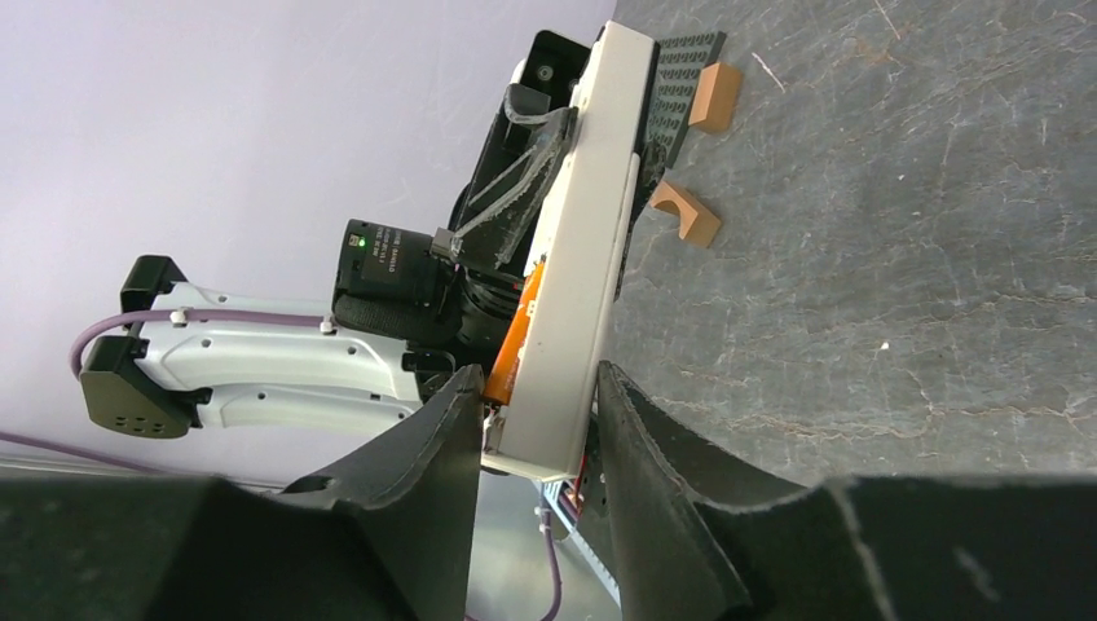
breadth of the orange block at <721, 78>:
3 cm
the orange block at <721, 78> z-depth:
46 cm
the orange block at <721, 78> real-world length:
6 cm
